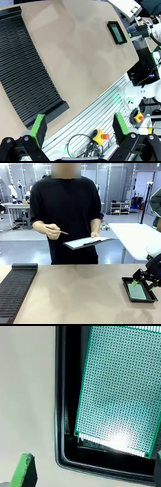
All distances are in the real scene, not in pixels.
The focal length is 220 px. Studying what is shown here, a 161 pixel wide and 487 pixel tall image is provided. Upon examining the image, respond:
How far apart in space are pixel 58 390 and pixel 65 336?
0.050 m

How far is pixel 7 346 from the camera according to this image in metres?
0.243

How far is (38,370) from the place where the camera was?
0.235 meters

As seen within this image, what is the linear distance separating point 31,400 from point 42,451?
0.210ft

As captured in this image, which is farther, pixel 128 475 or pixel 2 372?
pixel 2 372

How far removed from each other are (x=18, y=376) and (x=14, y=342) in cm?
4.0

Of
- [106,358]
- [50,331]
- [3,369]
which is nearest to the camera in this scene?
[106,358]

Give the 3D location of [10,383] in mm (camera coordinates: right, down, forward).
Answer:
(-85, -27, 254)

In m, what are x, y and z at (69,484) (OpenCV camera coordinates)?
(-0.014, 0.096, 0.258)

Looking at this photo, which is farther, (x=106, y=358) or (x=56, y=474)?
(x=56, y=474)

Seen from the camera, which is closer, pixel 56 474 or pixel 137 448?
pixel 137 448

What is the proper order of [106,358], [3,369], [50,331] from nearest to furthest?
[106,358], [50,331], [3,369]

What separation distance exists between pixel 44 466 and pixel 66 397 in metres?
0.106

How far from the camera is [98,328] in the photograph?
0.628 feet

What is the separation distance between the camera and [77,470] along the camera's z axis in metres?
0.216

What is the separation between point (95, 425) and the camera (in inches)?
8.45

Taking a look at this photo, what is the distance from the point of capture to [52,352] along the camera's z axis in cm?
22.3

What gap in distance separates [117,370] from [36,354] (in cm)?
9.2

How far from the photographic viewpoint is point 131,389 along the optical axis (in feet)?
0.638

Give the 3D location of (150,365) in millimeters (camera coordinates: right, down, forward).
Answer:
(61, -35, 183)

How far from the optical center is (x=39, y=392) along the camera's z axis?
24.1 centimetres

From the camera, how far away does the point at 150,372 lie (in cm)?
18.4

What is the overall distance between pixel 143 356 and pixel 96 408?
0.066m
